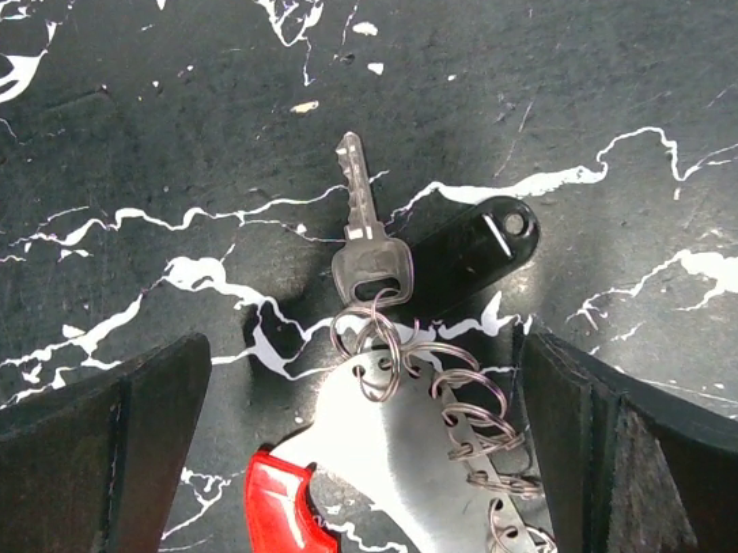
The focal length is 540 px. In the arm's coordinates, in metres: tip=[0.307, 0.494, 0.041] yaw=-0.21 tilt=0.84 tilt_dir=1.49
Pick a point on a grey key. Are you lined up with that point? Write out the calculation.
Grey key: pixel (373, 262)
Going straight down, the gripper lands at: (372, 333)
Offset right in the picture: about 0.001 m
Offset up in the picture: about 0.022 m
Picture right, in the arm's axes = (cos(yaw), sin(yaw)) = (cos(-0.21), sin(-0.21)) = (0.978, -0.208)
Picture up, in the arm's axes = (-sin(yaw), cos(yaw)) = (0.208, 0.978)
Move = offset right * picture right + offset up * picture up = 0.001 * (0.978, -0.208) + 0.022 * (0.208, 0.978) = (0.006, 0.021) m
Target = tip + move = (0.307, 0.494) + (0.006, 0.021) = (0.313, 0.515) m
Distance to move = sqrt(0.006^2 + 0.021^2) = 0.022 m
Lined up (within 0.02 m)? 0.022 >= 0.02, so no
